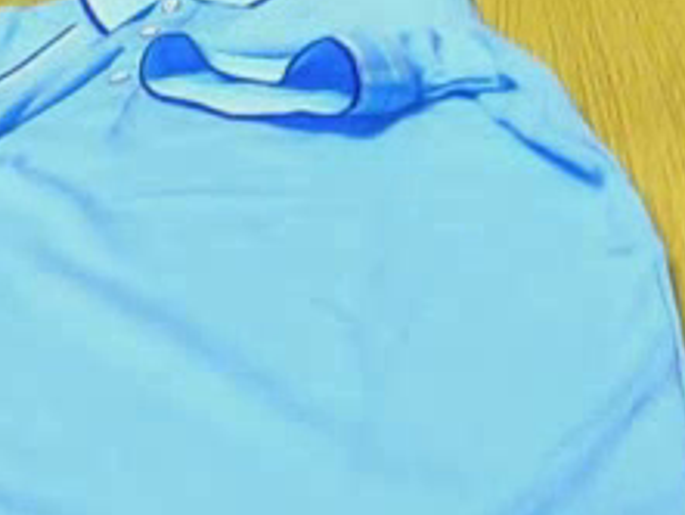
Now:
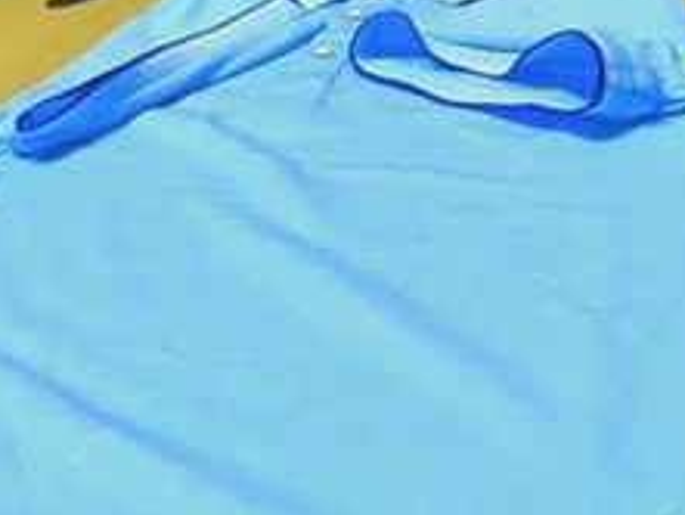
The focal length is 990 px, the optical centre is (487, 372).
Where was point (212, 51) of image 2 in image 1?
[17, 91]
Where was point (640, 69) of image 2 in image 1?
[395, 64]
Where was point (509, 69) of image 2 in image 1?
[282, 76]
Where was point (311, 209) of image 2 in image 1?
[107, 244]
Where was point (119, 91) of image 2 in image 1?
out of view
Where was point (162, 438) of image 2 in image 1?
out of view
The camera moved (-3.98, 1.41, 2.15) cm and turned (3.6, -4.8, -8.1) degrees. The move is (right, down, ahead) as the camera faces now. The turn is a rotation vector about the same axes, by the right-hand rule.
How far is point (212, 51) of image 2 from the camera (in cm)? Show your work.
In image 1: (17, 91)
Lens distortion: too large to triangulate
Estimated depth ≈ 41.6 cm
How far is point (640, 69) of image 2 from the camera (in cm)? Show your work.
In image 1: (395, 64)
Lens distortion: too large to triangulate
Estimated depth ≈ 32.7 cm
